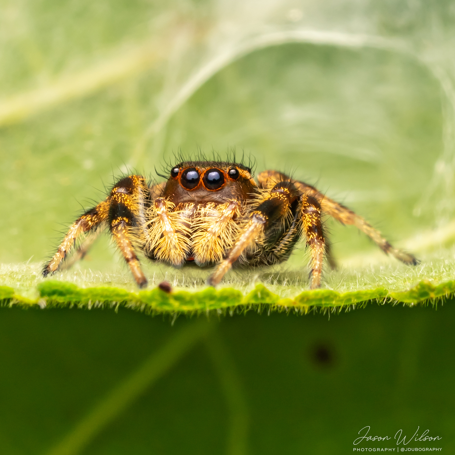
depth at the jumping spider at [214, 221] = 29 millimeters.
